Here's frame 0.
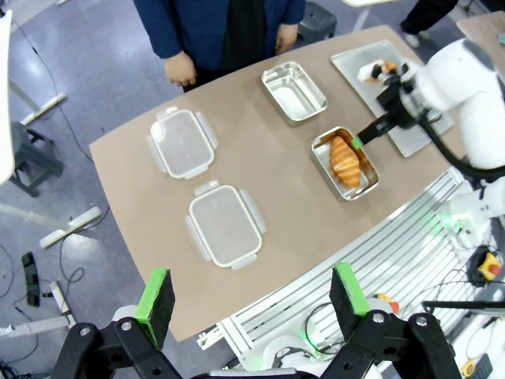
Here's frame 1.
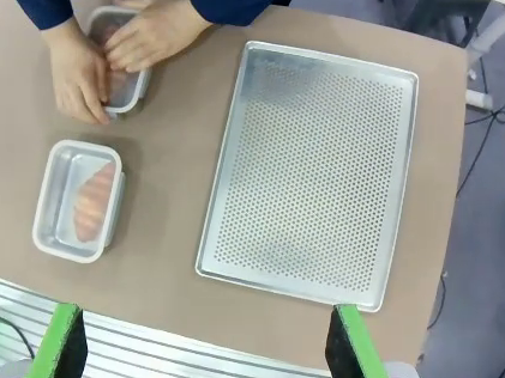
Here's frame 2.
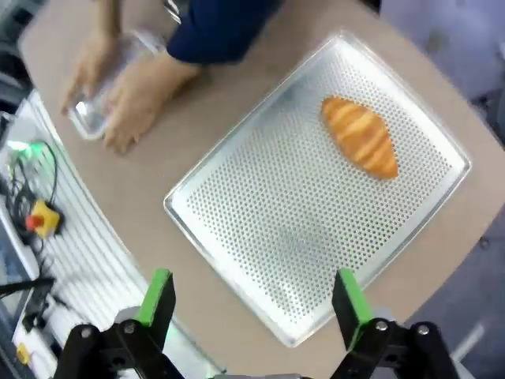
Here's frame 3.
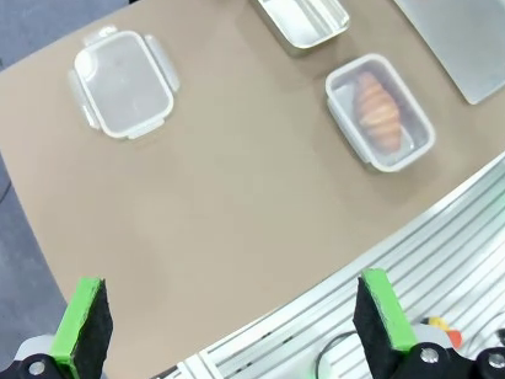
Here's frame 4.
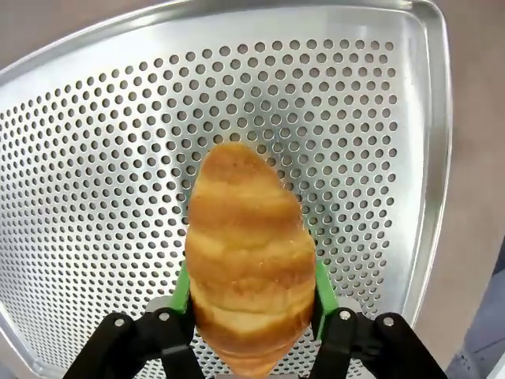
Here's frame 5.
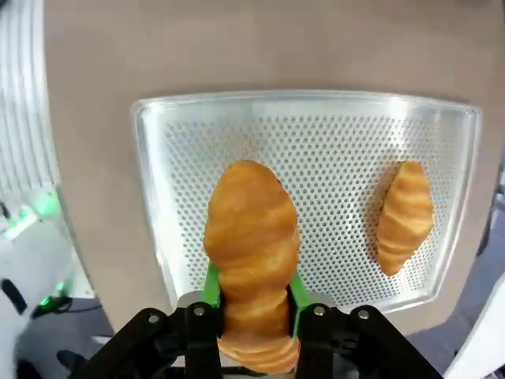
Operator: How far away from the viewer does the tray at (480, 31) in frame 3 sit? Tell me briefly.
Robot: I'd say 83.9cm.
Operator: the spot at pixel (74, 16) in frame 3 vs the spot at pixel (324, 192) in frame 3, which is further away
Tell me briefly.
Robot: The spot at pixel (74, 16) in frame 3 is further.
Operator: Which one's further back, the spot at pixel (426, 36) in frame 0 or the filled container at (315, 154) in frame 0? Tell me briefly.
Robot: Probably the spot at pixel (426, 36) in frame 0.
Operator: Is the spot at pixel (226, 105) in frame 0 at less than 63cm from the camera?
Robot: Nope.
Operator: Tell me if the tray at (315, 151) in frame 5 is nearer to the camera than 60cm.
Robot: Yep.
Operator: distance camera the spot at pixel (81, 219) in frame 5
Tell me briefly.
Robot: I'd estimate 30.0cm.
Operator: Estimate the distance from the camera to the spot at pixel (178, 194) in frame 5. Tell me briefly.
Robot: Somewhere near 29.7cm.
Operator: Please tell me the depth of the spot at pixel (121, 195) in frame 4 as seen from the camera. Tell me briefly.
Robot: About 14.9cm.
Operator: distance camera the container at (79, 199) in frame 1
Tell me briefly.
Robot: The container at (79, 199) in frame 1 sits about 67.1cm away.
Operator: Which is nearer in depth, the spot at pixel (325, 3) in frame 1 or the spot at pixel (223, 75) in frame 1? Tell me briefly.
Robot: Going with the spot at pixel (223, 75) in frame 1.
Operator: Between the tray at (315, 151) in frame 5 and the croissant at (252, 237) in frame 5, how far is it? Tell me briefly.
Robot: Around 20.0cm.
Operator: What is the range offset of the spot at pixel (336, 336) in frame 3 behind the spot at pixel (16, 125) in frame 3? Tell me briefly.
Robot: 11.6cm.
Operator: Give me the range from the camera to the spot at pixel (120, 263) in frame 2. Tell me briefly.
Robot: Roughly 61.9cm from the viewpoint.
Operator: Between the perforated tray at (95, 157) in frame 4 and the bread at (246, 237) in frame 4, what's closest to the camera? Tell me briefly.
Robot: The bread.
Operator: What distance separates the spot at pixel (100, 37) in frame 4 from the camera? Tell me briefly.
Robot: That's 11.6cm.
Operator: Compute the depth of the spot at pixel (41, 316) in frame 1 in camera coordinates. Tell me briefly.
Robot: About 84.1cm from the camera.
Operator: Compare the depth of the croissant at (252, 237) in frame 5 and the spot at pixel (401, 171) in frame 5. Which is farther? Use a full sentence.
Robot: The spot at pixel (401, 171) in frame 5 is the more distant one.
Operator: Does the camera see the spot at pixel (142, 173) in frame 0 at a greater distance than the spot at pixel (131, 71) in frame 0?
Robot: Nope.
